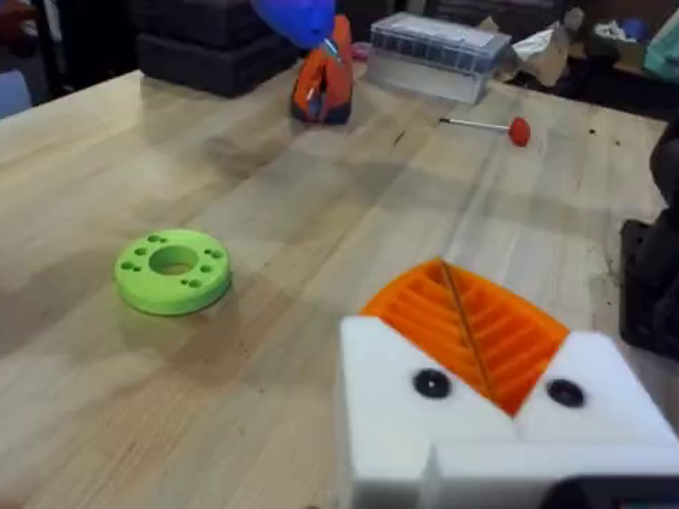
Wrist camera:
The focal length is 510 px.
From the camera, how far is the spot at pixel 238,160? 58.9cm
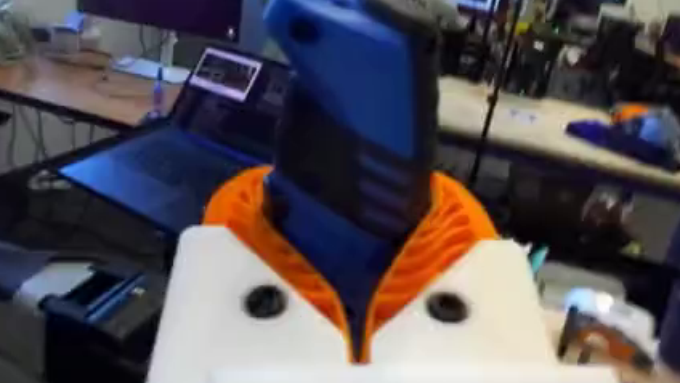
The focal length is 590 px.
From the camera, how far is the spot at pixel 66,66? 195.0cm
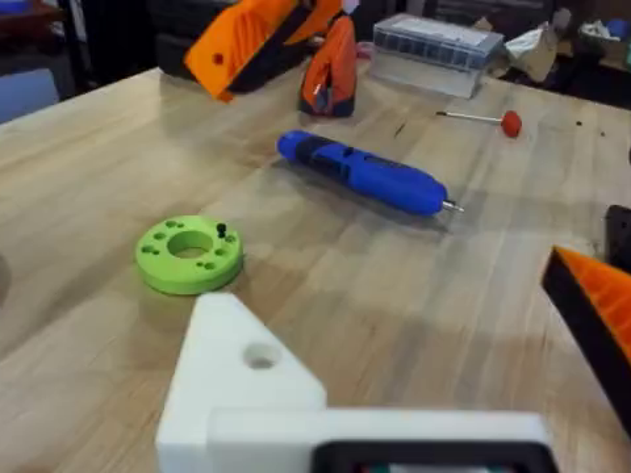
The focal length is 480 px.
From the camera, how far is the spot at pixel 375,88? 80.9cm
